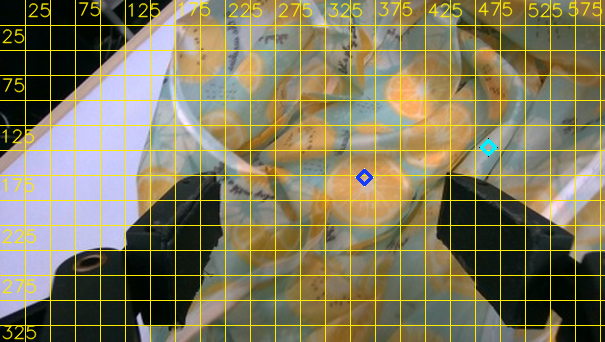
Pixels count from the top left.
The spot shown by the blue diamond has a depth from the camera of one hundred ninety-five millimetres.
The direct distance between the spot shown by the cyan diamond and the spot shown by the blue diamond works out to seventy millimetres.
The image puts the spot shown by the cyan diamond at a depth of one hundred fifty-five millimetres.
